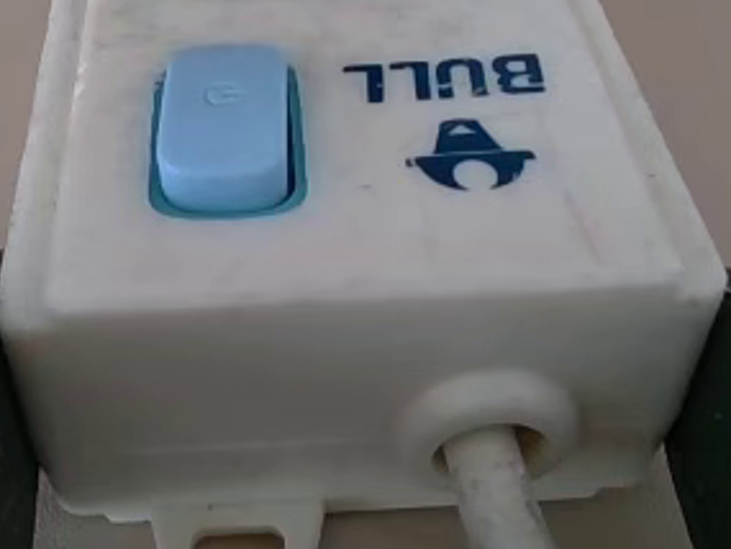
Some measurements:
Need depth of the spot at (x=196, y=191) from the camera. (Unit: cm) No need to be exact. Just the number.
8
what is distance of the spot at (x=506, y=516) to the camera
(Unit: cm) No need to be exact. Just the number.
8
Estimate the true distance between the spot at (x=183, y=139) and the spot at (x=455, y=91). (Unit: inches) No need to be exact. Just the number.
1
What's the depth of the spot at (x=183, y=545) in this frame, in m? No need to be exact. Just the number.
0.10
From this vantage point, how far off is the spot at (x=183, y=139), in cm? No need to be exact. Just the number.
8
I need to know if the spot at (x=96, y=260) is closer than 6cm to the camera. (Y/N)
N
